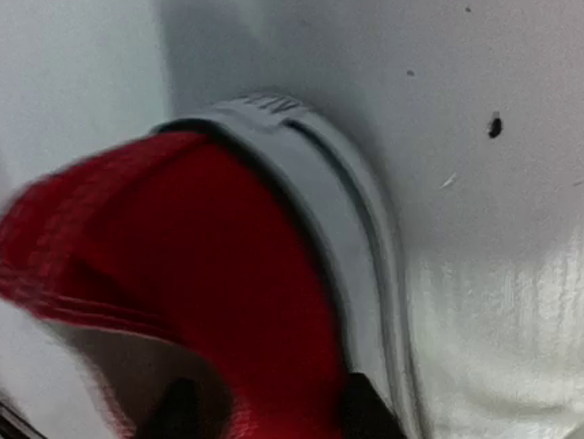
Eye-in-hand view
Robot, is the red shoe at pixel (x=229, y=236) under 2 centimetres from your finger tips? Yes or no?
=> No.
